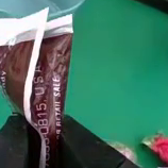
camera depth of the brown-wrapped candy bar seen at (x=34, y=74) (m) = 0.09
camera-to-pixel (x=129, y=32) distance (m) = 0.44
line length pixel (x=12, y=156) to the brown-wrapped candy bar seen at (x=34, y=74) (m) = 0.03
